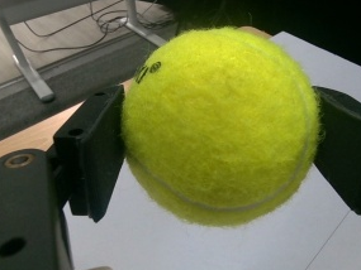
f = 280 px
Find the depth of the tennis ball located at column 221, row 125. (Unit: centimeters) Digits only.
8.2
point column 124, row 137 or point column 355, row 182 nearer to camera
point column 355, row 182
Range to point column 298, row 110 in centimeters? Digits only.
8.5
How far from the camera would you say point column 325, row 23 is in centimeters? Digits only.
118.4
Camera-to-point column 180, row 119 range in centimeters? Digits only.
8.5
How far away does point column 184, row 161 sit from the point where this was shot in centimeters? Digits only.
8.7
